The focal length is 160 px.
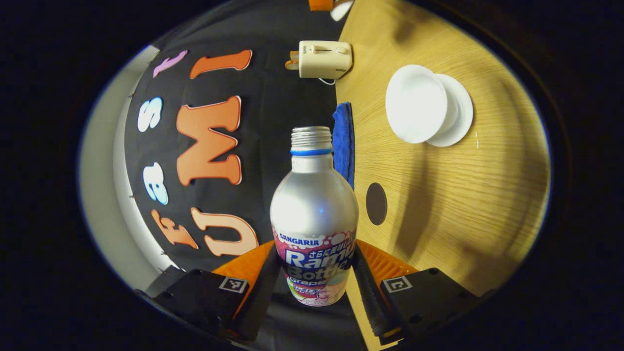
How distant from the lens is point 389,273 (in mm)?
76

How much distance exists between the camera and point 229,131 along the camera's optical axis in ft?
1.63

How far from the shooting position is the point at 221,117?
0.48m

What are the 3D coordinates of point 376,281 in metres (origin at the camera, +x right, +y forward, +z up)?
(0.040, 0.069, -0.074)

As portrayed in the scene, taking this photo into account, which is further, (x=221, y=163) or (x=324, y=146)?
(x=221, y=163)

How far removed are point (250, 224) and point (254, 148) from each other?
319mm

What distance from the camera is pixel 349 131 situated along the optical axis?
1.390ft

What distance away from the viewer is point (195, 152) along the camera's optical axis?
1.544 feet

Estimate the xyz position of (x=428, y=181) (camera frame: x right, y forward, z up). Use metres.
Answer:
(0.150, 0.162, -0.007)

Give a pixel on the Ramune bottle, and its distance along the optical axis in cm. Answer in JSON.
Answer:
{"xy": [314, 219], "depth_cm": 8.7}

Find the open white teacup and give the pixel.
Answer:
[416, 103]

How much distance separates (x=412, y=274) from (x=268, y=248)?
113 mm

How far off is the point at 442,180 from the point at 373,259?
0.428 feet

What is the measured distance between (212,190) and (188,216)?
0.22m

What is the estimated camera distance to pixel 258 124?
517 mm

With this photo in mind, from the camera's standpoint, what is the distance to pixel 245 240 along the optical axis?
53.3 centimetres

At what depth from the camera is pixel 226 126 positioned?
1.603ft

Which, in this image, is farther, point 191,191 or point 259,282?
point 191,191
